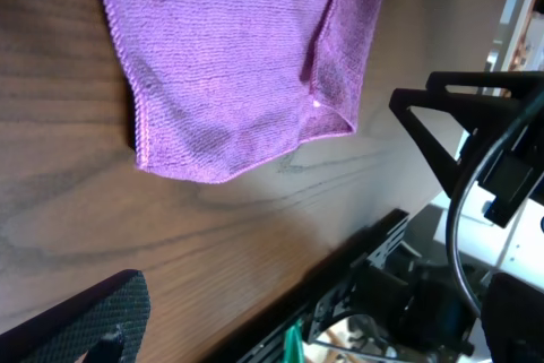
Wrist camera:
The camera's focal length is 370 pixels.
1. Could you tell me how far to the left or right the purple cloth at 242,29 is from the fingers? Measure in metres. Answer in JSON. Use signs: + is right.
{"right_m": -0.039}
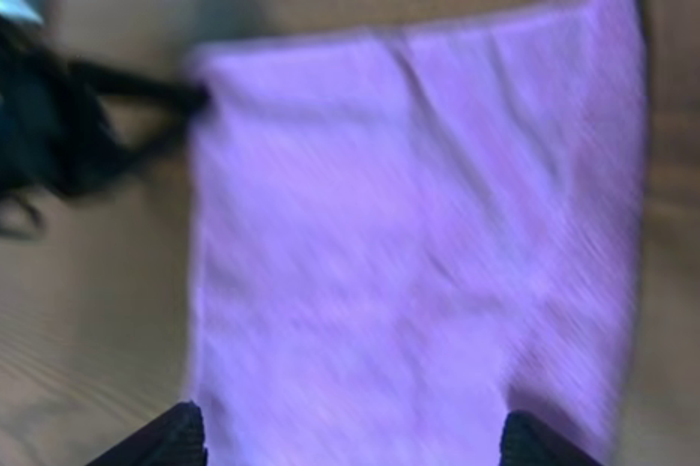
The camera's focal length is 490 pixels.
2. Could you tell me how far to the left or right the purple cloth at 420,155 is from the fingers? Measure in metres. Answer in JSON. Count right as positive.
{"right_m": 0.038}
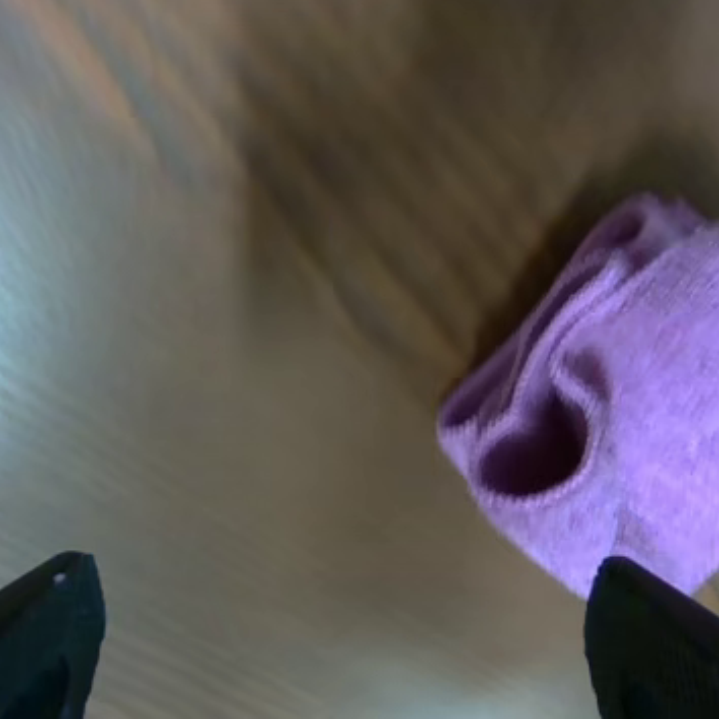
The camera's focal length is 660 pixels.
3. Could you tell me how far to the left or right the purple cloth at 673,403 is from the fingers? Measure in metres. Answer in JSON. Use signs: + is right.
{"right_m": 0.103}
